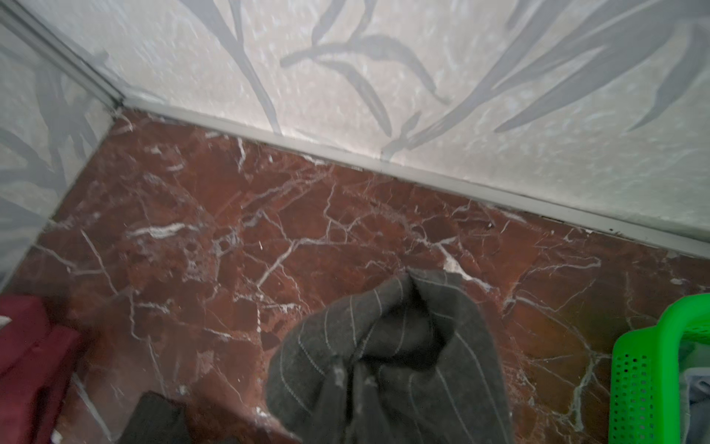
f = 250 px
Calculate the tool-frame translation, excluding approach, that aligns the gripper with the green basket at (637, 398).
The gripper should go 28.9 centimeters right and 16.6 centimeters down.
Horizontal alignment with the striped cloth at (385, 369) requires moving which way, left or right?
The striped cloth at (385, 369)? right.
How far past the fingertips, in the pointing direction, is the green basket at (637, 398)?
Looks like 8.2 centimeters.
